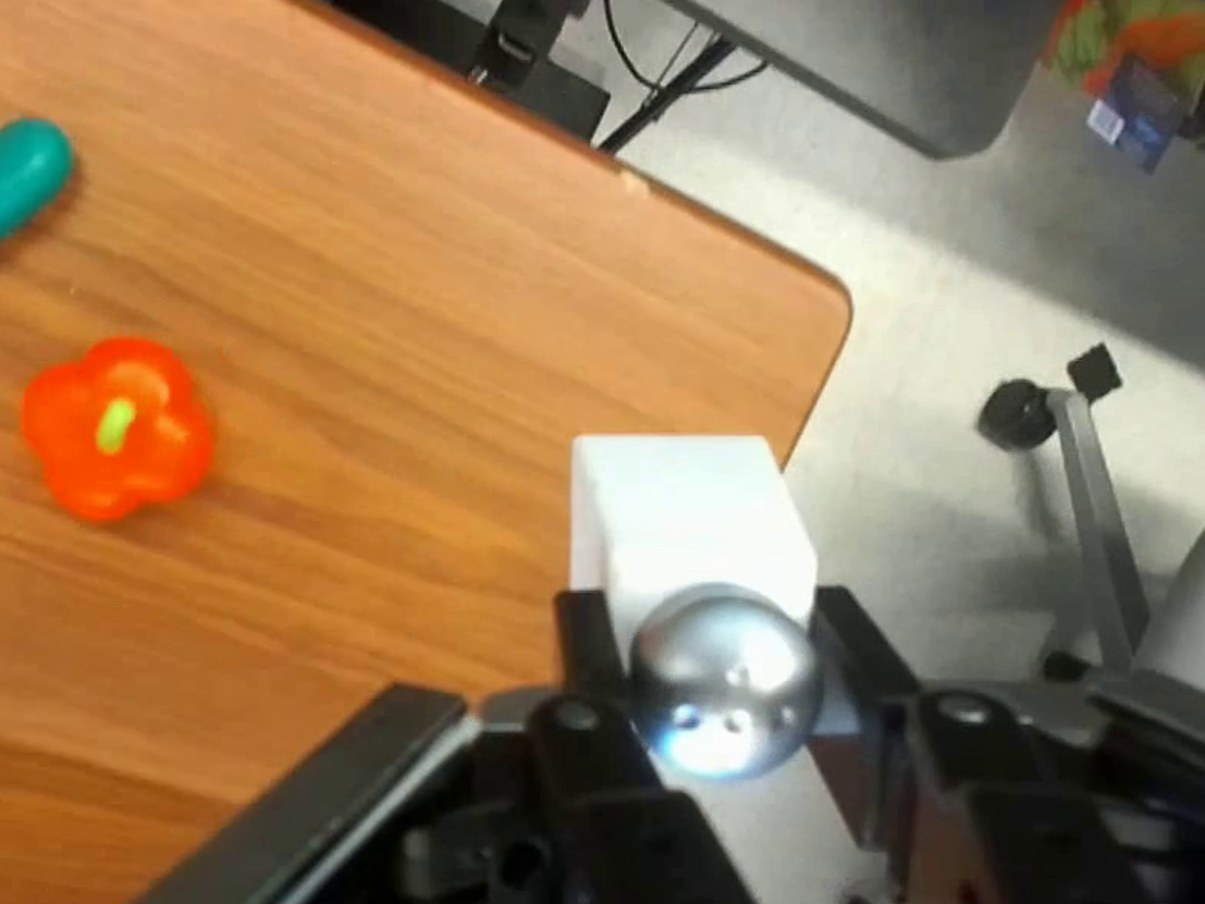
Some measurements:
What's the grasp width for the orange pepper at (109,420)? Give it in millimeters. No need to be exact. Write numbers in words.
Forty-six millimetres
